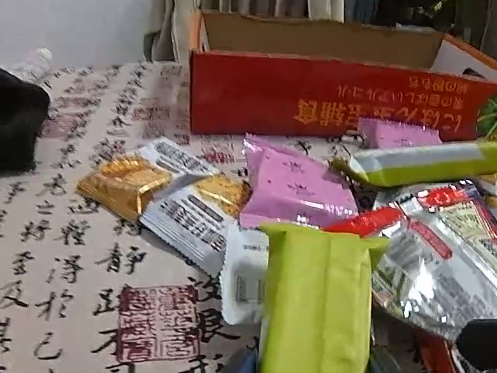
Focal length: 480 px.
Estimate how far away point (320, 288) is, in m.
0.158
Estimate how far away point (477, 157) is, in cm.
29.0
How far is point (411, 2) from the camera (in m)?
3.403
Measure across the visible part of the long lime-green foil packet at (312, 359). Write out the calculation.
Physical span ~ 3.2 cm
Opposite edges: (261, 355), (366, 365)
Span in the image = sqrt((366 - 261)**2 + (365 - 355)**2) = 105 px
